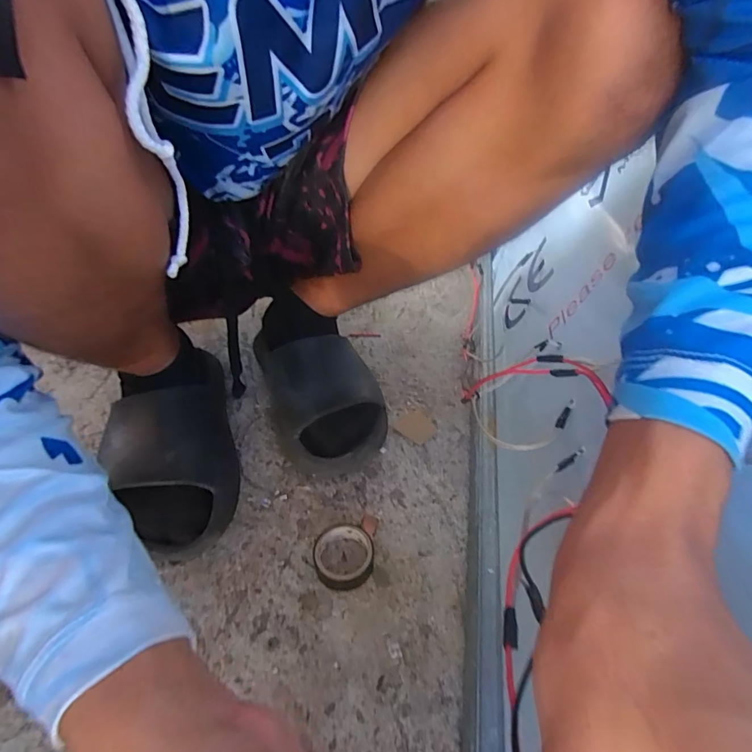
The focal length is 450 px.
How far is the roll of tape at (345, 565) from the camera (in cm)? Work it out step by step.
Opposite edges: (343, 523), (343, 591)
Actual size: about 5.7 cm
Size in the image = 591 - 523 = 68 px
Depth = focal length * actual size / size in the image = 450 * 5.7 / 68 = 37.7 cm
